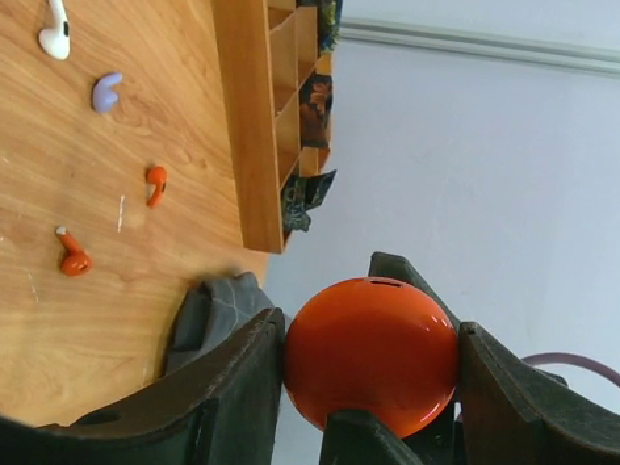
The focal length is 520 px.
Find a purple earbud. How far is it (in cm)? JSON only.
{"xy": [105, 97], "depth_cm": 31.4}
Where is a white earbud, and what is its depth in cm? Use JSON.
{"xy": [53, 37], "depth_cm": 26.5}
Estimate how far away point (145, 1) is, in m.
0.351
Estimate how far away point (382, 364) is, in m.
0.133
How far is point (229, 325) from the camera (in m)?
0.481
